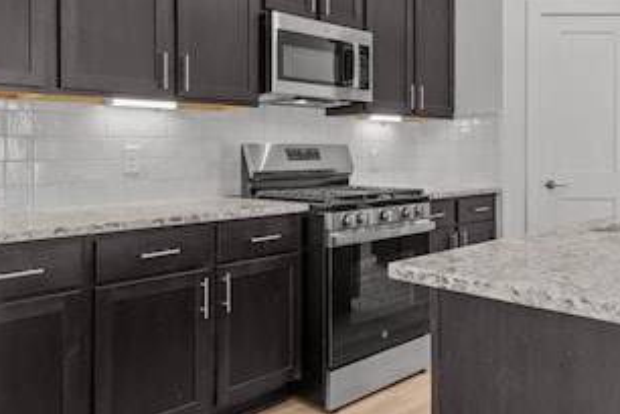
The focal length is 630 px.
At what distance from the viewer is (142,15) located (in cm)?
258

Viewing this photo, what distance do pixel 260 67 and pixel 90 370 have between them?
156cm

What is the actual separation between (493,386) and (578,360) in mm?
172

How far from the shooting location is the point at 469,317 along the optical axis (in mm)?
1205

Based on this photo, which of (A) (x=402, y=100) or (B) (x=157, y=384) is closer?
(B) (x=157, y=384)

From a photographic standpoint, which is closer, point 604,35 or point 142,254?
point 142,254

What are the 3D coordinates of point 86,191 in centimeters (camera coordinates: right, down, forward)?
(-97, -7, 280)

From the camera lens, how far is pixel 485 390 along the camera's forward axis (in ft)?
3.90

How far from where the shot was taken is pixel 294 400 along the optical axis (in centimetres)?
302

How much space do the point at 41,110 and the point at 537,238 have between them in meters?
2.05

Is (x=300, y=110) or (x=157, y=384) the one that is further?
(x=300, y=110)

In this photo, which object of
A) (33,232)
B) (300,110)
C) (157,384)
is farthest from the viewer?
(300,110)

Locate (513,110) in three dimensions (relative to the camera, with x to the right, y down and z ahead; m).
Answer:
(1.34, -0.64, 4.08)

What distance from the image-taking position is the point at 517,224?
4.14 meters

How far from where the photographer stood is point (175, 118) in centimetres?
309

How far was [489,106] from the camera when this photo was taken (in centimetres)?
415

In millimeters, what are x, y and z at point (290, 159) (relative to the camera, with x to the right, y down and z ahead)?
(-103, -271, 3517)

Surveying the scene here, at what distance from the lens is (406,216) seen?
3257mm

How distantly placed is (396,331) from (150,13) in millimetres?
1893

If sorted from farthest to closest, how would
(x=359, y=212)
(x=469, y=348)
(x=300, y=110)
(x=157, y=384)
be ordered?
1. (x=300, y=110)
2. (x=359, y=212)
3. (x=157, y=384)
4. (x=469, y=348)

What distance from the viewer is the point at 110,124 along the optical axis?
9.40 ft

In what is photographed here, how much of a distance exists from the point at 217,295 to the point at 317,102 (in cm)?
128

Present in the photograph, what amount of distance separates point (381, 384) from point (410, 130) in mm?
1915
